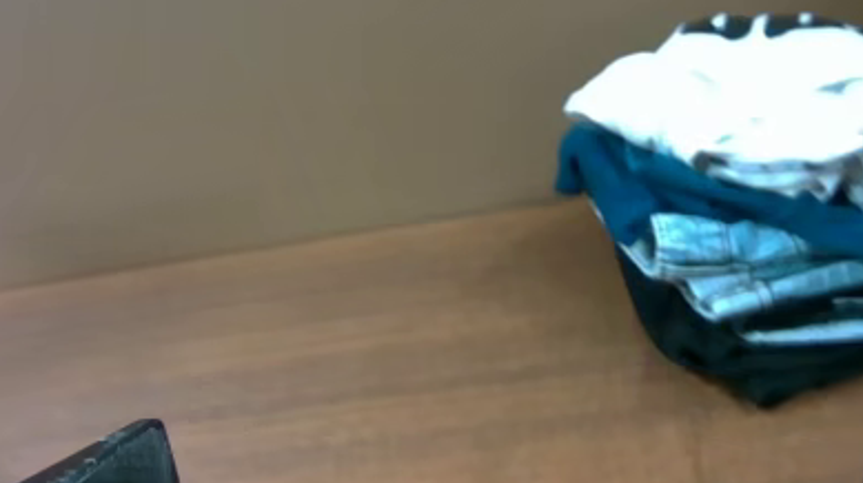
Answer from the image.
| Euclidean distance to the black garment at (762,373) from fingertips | 32.0 cm |
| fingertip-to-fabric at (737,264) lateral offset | Right 11.1 cm |
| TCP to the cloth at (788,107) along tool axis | 31.2 cm |
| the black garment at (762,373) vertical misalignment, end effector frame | Down 17.6 cm |
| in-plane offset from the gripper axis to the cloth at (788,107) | Right 13.7 cm; down 5.0 cm |
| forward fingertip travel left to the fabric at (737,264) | 28.2 cm |
